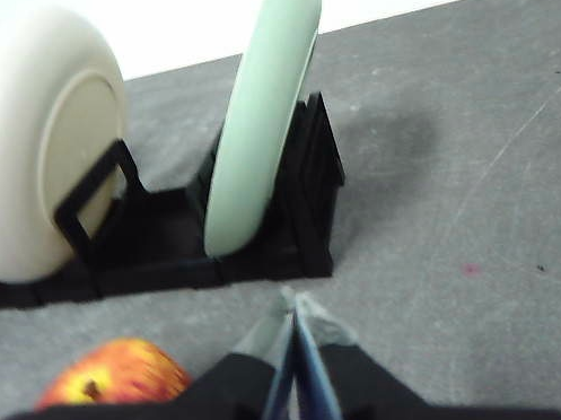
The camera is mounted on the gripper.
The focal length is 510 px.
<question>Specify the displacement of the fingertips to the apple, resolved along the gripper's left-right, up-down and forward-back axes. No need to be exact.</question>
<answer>0.07 meters left / 0.08 meters down / 0.07 meters forward</answer>
